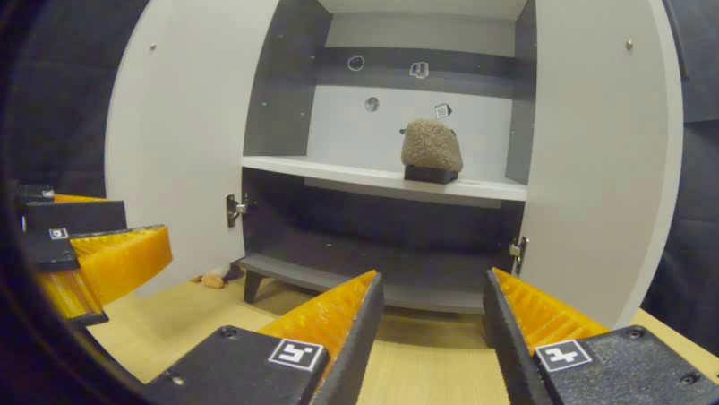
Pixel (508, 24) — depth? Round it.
48cm.
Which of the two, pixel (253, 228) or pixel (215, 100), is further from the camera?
Pixel (253, 228).
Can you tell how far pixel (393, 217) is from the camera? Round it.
66cm.
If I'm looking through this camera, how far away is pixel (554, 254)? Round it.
22cm.
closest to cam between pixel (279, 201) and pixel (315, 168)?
Pixel (315, 168).
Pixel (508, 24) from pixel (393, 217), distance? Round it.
60cm.
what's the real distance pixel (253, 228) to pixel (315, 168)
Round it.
21cm.
